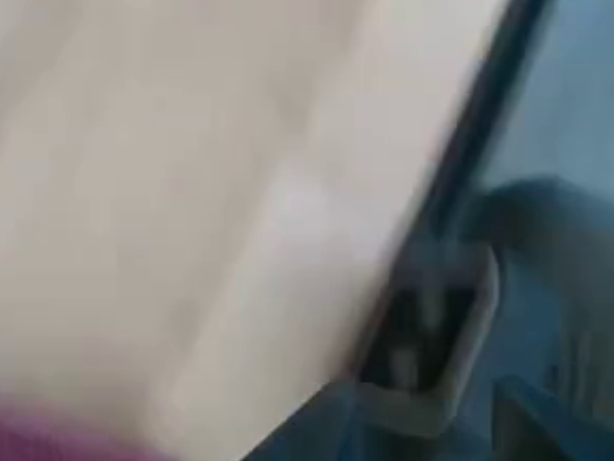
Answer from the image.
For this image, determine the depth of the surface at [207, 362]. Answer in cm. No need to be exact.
18 centimetres.
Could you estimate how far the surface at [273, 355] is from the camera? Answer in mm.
193 millimetres.
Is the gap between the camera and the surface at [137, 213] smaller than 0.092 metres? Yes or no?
No.
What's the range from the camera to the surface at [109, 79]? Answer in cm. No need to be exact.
18 centimetres.
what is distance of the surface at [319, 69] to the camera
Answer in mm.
211 millimetres.
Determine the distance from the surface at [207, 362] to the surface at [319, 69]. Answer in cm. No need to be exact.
9 centimetres.
